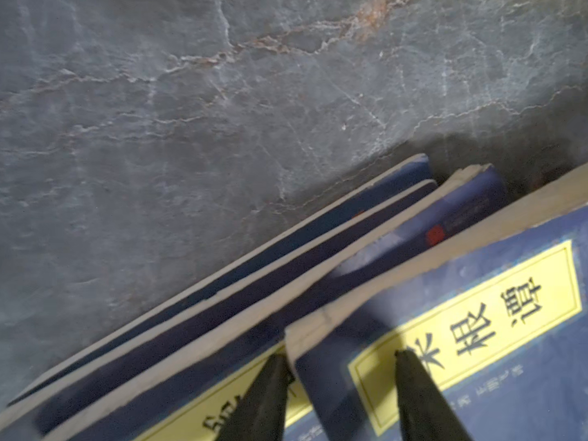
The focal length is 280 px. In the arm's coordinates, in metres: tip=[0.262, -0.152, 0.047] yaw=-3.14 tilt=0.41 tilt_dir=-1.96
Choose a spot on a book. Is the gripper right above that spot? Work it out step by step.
Book: pixel (526, 310)
Going straight down, the gripper lands at: (319, 319)
Gap right in the image ≈ 0.072 m
Gap up in the image ≈ 0.017 m
Image right, in the arm's axes = (cos(yaw), sin(yaw)) = (cos(-3.14), sin(-3.14)) = (-1.000, -0.002)
Image up, in the arm's axes = (-sin(yaw), cos(yaw)) = (0.002, -1.000)
Move = gap right × image right + gap up × image up = 0.072 × (-1.000, -0.002) + 0.017 × (0.002, -1.000) = (-0.072, -0.017) m
Target = tip + move = (0.262, -0.152) + (-0.072, -0.017) = (0.190, -0.169) m
Distance to move = √((-0.072)² + (-0.017)²) = 0.074 m
Lined up (within 0.02 m)? 0.074 ≥ 0.02, so no
